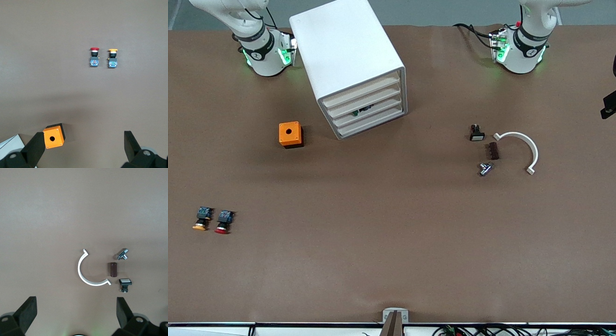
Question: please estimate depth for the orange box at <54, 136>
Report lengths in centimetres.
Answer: 57.1 centimeters.

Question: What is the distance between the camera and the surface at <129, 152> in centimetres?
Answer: 12.6 centimeters.

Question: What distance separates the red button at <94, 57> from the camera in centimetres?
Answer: 56.6 centimeters.

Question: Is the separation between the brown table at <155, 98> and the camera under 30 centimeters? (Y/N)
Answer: N.

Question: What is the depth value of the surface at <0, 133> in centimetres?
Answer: 65.4 centimeters.

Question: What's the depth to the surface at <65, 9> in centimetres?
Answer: 58.3 centimeters.

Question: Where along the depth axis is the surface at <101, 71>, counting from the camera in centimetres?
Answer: 59.6 centimeters.

